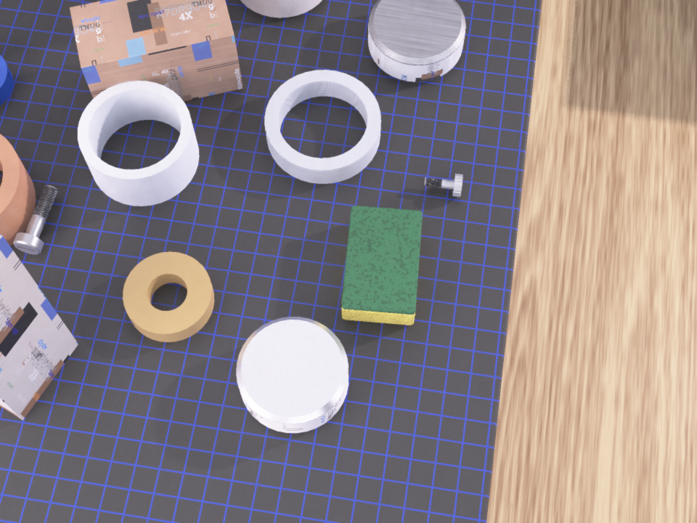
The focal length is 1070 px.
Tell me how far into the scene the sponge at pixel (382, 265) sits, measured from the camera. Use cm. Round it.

85 centimetres.

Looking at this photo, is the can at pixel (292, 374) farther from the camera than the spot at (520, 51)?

No.

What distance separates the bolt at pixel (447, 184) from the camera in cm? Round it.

90 centimetres.

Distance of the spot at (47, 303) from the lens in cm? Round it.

77 centimetres.

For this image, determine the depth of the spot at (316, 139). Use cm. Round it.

93 centimetres.

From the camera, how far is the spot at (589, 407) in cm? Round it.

157 centimetres.

